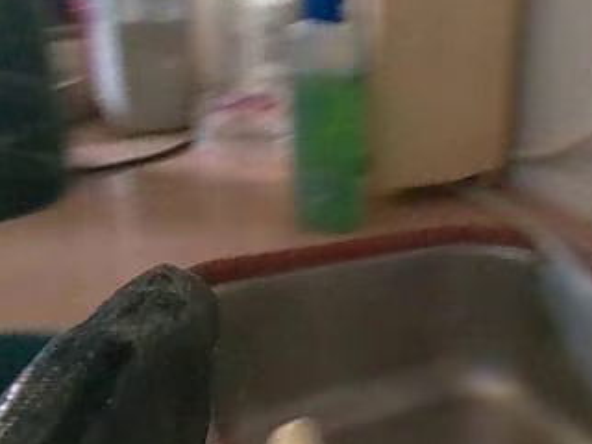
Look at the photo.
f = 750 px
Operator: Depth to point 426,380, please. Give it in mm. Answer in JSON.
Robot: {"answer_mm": 664}
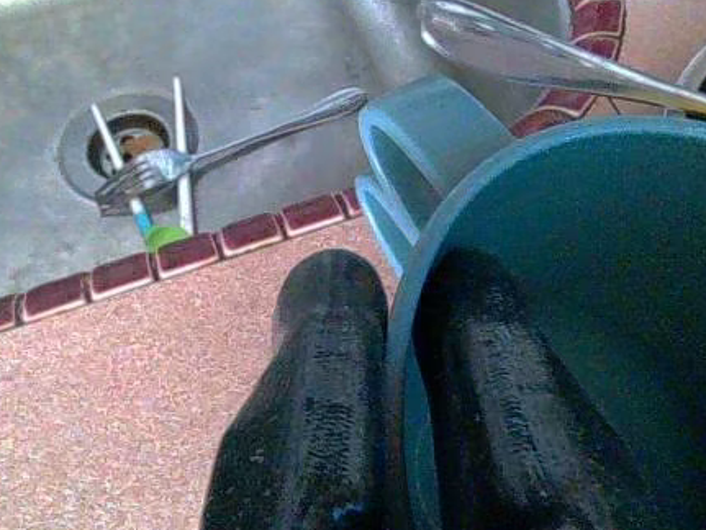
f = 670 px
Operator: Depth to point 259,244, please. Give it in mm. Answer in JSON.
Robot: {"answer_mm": 198}
